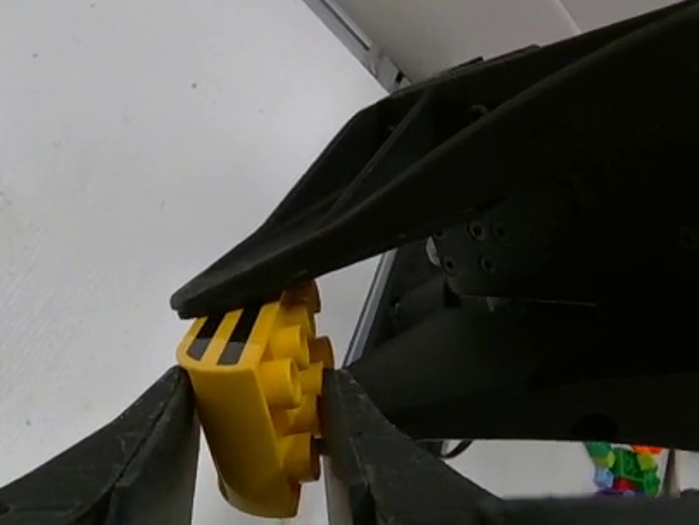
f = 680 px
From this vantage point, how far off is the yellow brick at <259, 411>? Somewhere near 12.1 centimeters.
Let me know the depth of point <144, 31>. 47.9 centimeters, roughly.
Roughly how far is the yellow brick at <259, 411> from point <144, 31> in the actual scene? Approximately 42.6 centimeters.
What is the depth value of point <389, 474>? Somewhere near 8.2 centimeters.
